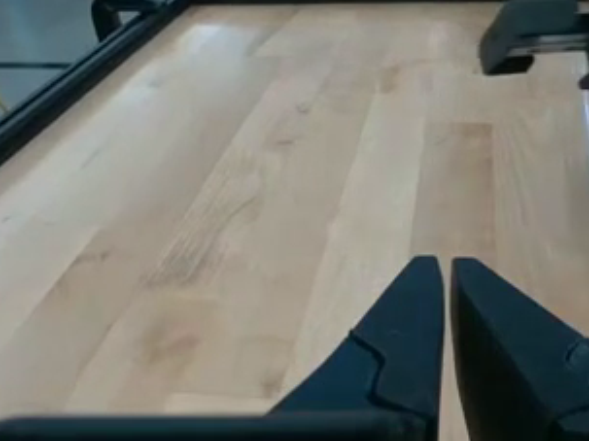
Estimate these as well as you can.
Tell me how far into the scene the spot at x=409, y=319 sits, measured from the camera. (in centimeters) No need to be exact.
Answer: About 8 centimeters
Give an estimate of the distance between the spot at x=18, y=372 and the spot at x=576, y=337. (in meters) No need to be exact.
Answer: About 0.29 meters
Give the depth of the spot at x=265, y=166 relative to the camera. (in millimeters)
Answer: About 436 millimeters
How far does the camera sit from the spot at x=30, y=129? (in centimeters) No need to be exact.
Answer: About 51 centimeters
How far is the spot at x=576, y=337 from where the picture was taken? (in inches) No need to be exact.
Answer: About 3 inches
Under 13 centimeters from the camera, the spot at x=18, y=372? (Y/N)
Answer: N
